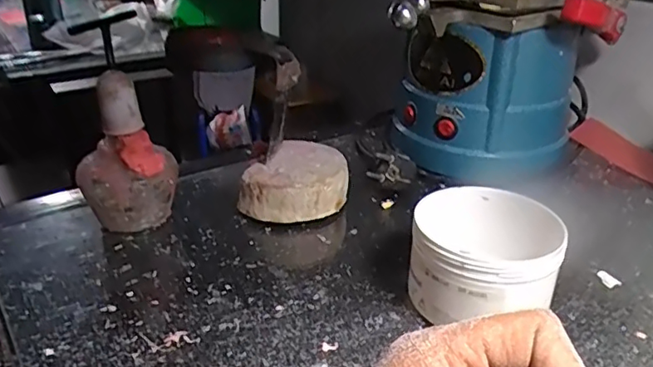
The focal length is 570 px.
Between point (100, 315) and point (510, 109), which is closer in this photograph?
point (100, 315)

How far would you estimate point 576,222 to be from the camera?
47.5 centimetres

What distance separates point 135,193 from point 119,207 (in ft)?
0.058

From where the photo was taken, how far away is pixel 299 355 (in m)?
0.335

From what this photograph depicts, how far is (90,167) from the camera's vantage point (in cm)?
43.2

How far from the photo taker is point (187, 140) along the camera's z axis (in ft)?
2.911

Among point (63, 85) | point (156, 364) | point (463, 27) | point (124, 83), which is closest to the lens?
point (156, 364)

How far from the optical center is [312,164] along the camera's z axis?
0.479 m

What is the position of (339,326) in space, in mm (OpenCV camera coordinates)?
(8, 90, 358)

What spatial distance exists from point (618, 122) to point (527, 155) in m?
0.198

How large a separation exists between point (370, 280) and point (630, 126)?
1.429ft

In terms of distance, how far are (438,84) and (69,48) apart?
815 mm

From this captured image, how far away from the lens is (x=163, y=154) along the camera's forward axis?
0.450m

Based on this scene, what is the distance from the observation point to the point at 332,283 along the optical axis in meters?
0.397

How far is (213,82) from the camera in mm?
886

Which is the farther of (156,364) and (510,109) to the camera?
(510,109)

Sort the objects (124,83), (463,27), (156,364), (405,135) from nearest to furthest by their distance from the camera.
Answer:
1. (156,364)
2. (124,83)
3. (463,27)
4. (405,135)

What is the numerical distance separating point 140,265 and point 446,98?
295 millimetres

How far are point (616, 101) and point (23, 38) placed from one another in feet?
3.722

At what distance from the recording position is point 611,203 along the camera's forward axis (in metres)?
0.514

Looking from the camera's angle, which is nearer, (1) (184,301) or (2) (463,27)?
(1) (184,301)

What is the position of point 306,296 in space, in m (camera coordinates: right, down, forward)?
(-0.014, 0.076, 0.385)

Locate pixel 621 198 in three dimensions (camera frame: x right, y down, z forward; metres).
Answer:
(0.270, 0.013, 0.523)
